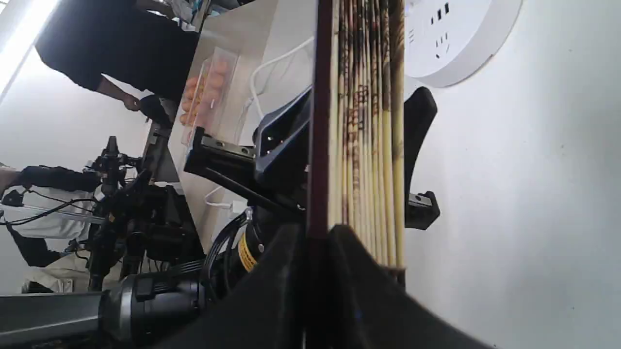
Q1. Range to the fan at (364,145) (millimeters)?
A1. It's roughly 127 mm from the lens.

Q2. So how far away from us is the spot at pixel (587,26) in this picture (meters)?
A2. Roughly 0.316 m from the viewpoint.

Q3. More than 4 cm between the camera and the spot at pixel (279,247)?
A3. yes

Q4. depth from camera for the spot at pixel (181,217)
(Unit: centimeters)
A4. Somewhere near 144.5 cm.

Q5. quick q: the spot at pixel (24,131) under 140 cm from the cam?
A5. no

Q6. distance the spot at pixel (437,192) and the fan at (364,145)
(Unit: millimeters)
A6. Just about 306 mm.

